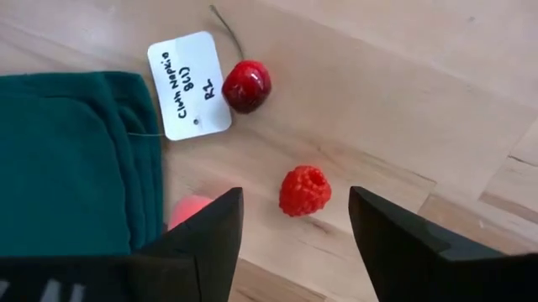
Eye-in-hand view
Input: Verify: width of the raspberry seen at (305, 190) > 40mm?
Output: no
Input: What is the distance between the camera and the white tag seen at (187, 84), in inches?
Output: 5.5in
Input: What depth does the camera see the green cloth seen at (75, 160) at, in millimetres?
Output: 151mm
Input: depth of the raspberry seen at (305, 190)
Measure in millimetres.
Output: 126mm
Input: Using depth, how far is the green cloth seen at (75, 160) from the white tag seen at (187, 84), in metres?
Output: 0.079m
